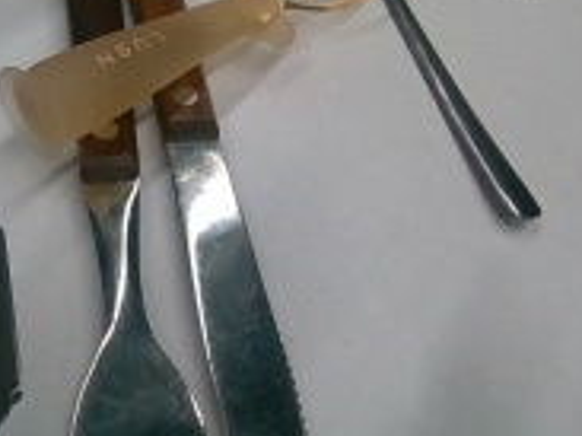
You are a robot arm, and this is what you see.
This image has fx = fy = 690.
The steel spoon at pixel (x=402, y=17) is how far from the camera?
The steel spoon at pixel (x=402, y=17) sits about 215 mm away.

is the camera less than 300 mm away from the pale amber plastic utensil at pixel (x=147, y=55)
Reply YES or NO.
YES

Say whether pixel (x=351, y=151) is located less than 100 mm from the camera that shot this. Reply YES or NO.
NO

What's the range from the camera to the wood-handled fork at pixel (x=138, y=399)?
It's about 127 mm away.

